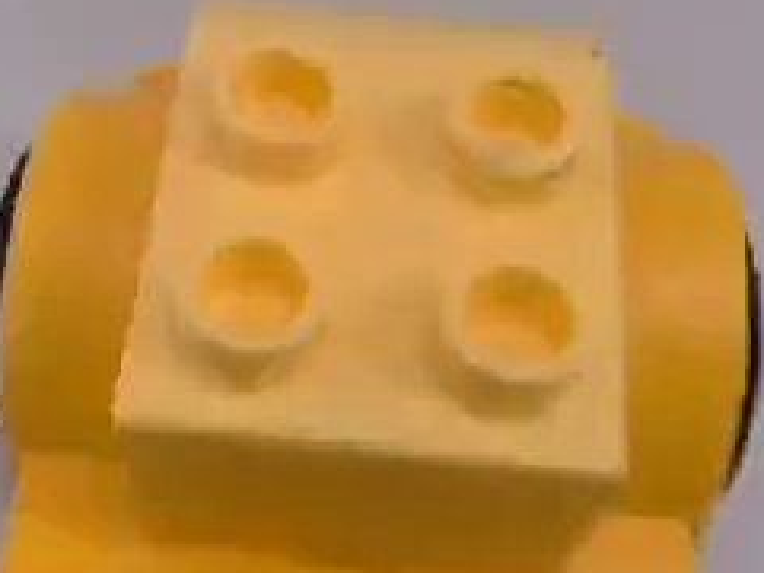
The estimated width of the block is 31 mm.
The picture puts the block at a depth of 83 mm.
